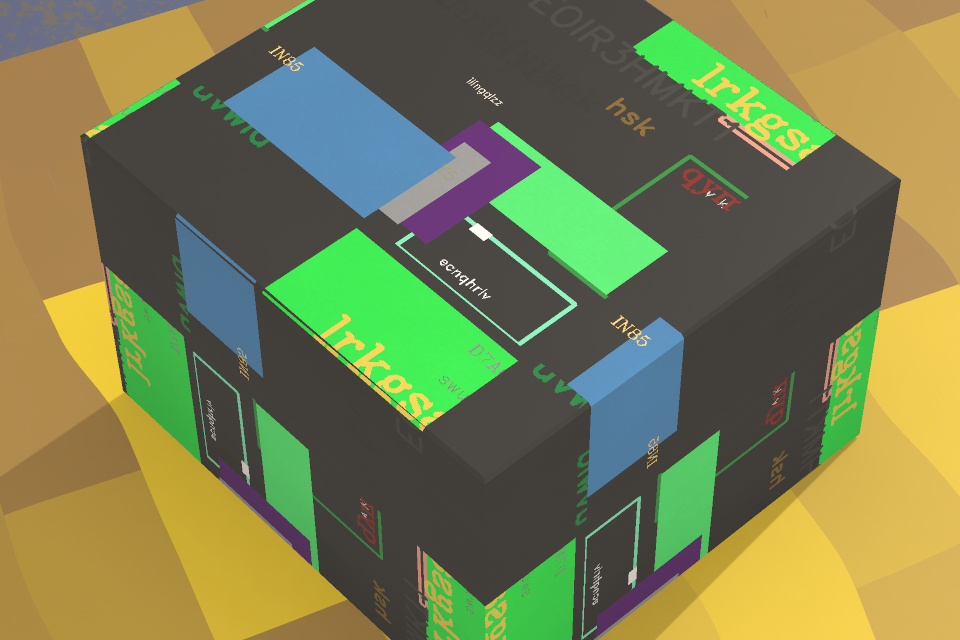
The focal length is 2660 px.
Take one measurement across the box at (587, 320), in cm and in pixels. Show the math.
Real span ≈ 17.0 cm
Edge pixels: (111, 320), (877, 320)
Apparent span = 877 - 111 = 766 px
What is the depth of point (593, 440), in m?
0.516
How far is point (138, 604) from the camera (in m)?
0.581
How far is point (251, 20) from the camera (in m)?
0.704
